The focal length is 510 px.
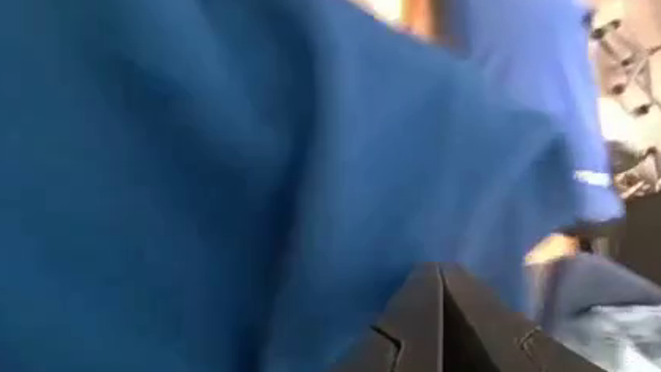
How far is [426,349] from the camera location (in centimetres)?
6.7

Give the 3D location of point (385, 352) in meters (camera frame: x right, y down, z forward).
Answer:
(0.007, 0.022, 0.066)

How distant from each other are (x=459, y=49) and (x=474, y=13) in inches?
1.22

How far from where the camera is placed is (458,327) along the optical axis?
0.08 meters

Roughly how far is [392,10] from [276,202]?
11.85 inches

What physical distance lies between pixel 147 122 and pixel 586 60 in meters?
0.39

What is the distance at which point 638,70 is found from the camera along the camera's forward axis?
10.467 feet

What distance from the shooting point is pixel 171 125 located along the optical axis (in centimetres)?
12.7

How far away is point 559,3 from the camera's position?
413mm

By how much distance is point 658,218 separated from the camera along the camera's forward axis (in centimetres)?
224.7

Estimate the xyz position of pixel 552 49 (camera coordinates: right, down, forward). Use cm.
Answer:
(17.6, -10.9, 38.8)

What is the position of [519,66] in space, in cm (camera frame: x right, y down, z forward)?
(14.3, -9.0, 37.2)

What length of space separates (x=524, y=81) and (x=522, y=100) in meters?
0.02

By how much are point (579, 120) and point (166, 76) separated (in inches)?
13.58

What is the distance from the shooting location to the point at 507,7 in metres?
0.39

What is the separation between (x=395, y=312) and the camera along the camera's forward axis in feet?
0.26

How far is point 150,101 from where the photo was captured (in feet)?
0.42
